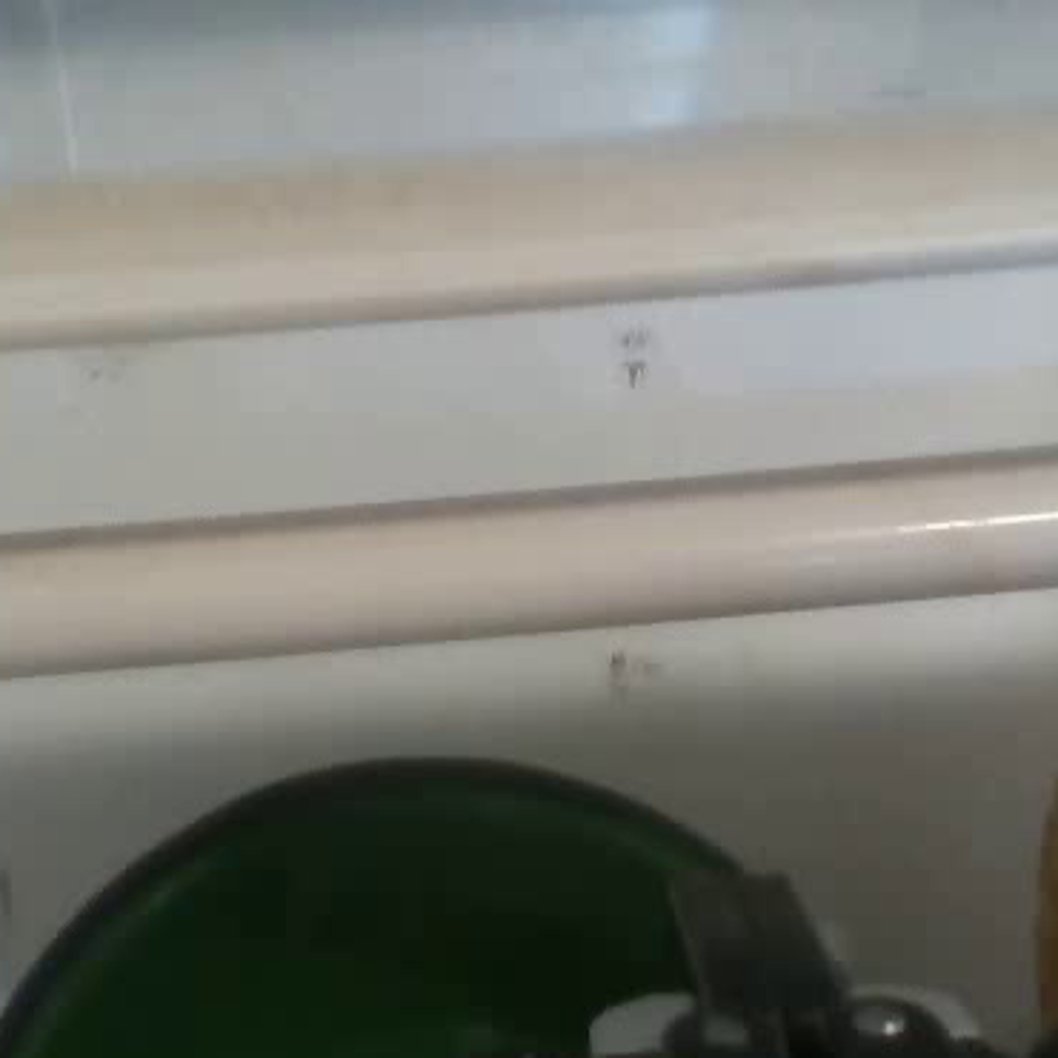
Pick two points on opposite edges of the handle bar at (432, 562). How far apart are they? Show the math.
Physical size ≈ 1.6 cm
Edges: (429, 517), (439, 640)
Size in the image = sqrt((439 - 429)^2 + (640 - 517)^2) = 123 px
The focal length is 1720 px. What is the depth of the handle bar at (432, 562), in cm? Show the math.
Distance = focal length * physical size / size in the image = 1720 * 1.6 / 123 = 22.4 cm
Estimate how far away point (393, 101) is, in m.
0.389
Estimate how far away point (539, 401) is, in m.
0.368
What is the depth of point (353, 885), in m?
0.315
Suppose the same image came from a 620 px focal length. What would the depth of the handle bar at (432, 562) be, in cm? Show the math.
Distance = focal length * physical size / size in the image = 620 * 1.6 / 123 = 8.1 cm
